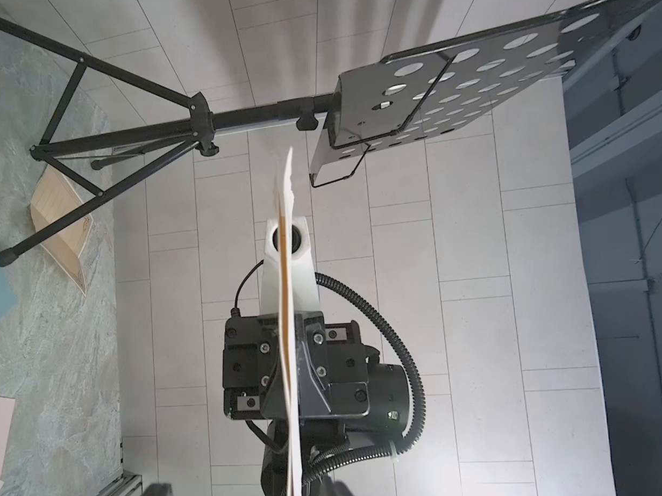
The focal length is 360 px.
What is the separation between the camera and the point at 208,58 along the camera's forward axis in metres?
0.64

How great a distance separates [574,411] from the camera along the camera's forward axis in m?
0.77

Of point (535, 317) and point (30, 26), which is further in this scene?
point (535, 317)

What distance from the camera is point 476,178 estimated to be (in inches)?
32.77

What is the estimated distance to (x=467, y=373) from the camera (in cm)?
76.7

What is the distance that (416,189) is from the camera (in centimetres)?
82.0

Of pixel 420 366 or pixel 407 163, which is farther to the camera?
pixel 407 163

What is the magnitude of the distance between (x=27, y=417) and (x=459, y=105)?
0.69 meters

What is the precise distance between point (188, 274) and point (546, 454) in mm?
779

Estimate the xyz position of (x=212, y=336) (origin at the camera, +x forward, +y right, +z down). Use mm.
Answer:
(736, -260, 180)

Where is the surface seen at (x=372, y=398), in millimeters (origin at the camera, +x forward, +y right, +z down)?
(321, 34, 125)

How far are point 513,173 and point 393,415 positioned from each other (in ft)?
2.14

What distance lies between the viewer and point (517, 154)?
2.774ft

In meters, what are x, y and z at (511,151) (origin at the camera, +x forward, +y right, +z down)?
(0.845, 0.343, -0.172)

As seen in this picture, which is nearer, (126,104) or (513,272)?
(126,104)

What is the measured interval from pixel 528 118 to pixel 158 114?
76.1 centimetres

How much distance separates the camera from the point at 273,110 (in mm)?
481

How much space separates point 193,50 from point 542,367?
844 mm

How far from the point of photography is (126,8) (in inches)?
20.38

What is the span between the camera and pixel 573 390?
77.7 centimetres

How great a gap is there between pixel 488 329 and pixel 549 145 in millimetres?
363
